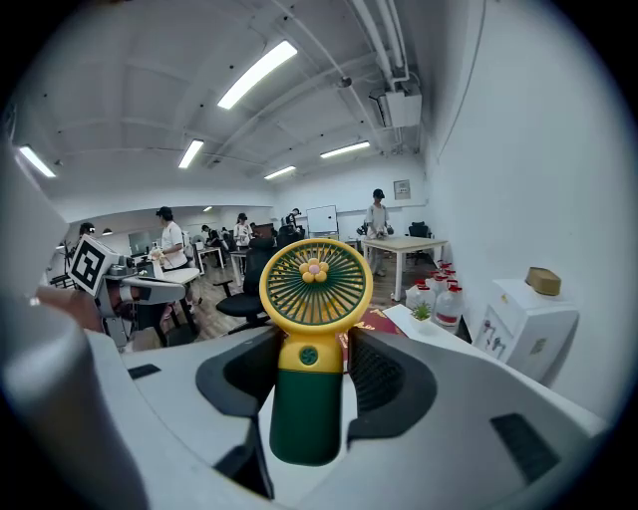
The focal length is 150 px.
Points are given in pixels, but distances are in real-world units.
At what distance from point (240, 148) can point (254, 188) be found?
6.802ft

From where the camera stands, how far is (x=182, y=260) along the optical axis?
1.88 metres

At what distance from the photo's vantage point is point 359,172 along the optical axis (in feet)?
14.20

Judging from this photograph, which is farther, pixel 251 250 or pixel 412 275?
pixel 412 275

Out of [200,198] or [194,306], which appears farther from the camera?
[200,198]

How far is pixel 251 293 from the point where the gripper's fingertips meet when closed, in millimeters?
1708

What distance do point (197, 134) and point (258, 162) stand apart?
2.13 meters

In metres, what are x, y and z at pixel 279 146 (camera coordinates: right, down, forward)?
(-1.045, -2.971, 3.683)

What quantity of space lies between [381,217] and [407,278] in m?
1.24

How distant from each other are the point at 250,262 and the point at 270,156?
4009 mm

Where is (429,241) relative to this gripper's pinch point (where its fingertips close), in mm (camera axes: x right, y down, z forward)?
(1691, -219, 1862)

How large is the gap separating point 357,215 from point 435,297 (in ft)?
12.87

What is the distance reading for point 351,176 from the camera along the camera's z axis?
176.85 inches

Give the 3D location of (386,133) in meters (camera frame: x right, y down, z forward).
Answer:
(1.672, -2.867, 2.912)

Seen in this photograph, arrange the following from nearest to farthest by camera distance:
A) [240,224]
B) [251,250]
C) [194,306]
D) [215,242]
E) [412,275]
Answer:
[251,250], [194,306], [412,275], [240,224], [215,242]

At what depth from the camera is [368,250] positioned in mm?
2859

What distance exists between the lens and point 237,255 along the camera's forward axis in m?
2.68

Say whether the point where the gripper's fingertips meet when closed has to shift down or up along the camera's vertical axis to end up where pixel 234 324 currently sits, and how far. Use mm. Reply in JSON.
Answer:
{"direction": "down", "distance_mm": 864}

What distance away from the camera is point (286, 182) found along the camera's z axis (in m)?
5.83

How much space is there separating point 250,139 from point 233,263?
3.09m

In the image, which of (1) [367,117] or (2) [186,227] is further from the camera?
(2) [186,227]

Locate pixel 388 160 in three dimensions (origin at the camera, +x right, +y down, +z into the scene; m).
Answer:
(2.086, -2.689, 3.795)

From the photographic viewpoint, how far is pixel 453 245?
169.6 centimetres

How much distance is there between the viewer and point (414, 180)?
3.60 metres

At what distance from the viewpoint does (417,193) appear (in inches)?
143.85

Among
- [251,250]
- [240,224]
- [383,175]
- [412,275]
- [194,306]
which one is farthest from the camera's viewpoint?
[383,175]

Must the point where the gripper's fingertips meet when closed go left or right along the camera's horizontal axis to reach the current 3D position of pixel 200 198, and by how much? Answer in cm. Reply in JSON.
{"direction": "left", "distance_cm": 372.2}
